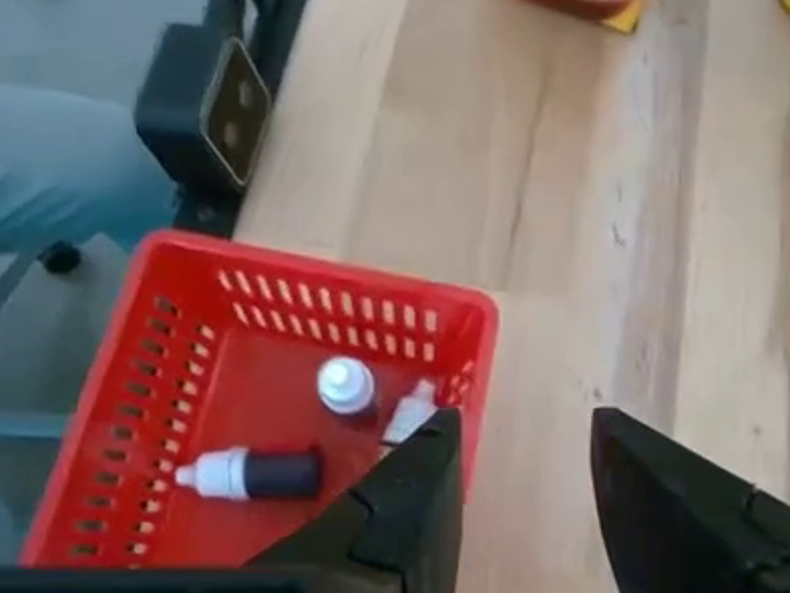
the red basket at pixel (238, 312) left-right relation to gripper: left
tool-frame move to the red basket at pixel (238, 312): 0.092 m to the left, then 0.023 m down, then 0.125 m forward
